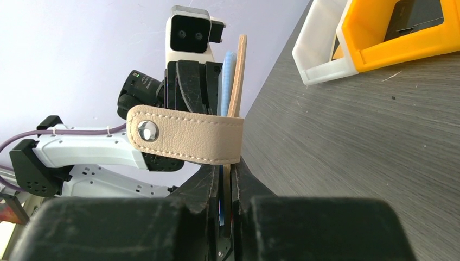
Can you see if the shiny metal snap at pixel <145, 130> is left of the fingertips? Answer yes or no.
yes
